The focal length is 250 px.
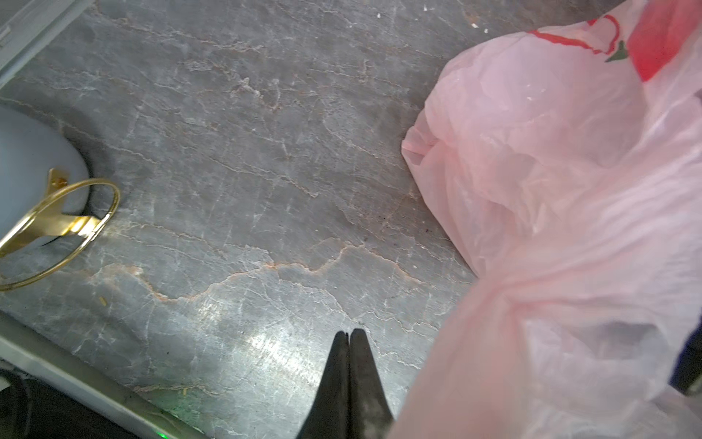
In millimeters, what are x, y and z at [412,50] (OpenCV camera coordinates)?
(64, -155, 253)

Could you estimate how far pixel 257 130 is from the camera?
215 millimetres

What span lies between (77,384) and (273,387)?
0.13 m

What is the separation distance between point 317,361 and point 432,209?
0.16 metres

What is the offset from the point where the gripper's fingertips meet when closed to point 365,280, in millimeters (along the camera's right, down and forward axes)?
(14, 7, 124)

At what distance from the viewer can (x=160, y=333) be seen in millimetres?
185

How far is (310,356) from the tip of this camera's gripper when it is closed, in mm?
129

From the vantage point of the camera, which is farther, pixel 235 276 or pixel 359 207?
pixel 359 207

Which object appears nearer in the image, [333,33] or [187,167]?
[187,167]

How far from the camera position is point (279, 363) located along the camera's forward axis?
0.20m

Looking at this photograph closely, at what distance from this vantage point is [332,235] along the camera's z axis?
8.57 inches

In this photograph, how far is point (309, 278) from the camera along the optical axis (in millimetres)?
210

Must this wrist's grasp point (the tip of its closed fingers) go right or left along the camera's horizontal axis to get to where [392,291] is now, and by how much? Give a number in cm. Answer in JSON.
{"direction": "right", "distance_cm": 3.9}

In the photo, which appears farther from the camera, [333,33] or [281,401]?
[333,33]

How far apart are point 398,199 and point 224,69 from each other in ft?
0.62

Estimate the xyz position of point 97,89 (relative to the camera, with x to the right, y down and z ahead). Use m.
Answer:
(-0.201, -0.091, 0.195)

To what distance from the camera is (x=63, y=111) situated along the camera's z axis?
0.19 meters

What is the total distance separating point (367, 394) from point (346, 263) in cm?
15.3

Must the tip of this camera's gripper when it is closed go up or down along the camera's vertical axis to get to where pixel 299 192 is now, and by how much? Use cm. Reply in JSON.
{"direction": "up", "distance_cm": 6.6}

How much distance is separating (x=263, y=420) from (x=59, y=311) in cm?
16.5

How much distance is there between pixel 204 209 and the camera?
20.0 centimetres

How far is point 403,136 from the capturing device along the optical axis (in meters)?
0.24

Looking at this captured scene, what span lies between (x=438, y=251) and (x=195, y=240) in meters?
0.21

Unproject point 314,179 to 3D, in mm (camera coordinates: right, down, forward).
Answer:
(-32, -27, 220)

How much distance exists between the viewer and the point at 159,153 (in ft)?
0.65
